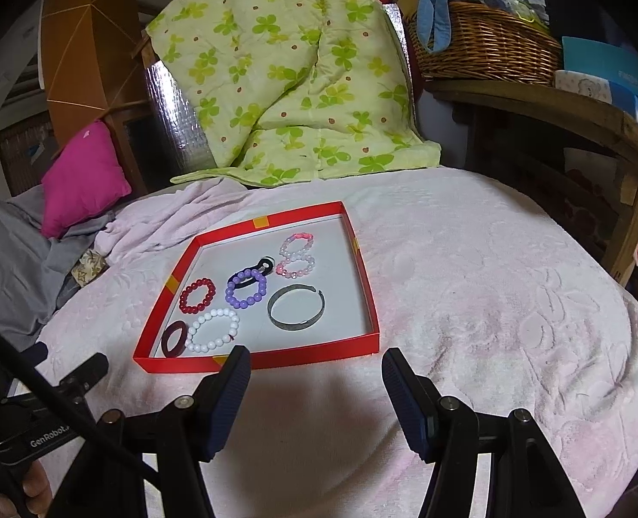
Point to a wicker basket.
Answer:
[486,47]

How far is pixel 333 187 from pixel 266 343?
0.423 meters

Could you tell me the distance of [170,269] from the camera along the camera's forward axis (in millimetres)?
421

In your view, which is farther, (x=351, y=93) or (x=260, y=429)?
(x=351, y=93)

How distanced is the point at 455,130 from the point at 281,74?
2.261 ft

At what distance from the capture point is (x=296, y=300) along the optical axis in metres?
0.292

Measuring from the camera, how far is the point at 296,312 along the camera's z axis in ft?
0.912

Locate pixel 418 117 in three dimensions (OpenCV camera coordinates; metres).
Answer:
(0.378, -0.546, 0.856)

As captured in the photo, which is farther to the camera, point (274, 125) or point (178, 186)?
point (274, 125)

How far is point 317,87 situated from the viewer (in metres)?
0.759

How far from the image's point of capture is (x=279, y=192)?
0.634 m

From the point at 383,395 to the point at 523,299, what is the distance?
0.669ft

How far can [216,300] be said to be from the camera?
32.0 centimetres

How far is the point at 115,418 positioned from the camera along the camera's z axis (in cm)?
5.5

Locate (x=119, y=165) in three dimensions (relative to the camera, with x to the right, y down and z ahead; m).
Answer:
(-0.676, -0.341, 0.675)

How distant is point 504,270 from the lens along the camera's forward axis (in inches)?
11.05

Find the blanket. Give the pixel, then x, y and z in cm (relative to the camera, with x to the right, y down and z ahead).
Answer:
(482, 301), at (18.3, 4.4, 25.2)

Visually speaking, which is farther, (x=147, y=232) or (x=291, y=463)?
(x=147, y=232)

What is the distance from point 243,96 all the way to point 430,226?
29.26 inches

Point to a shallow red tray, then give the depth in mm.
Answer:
(310, 355), 218 mm
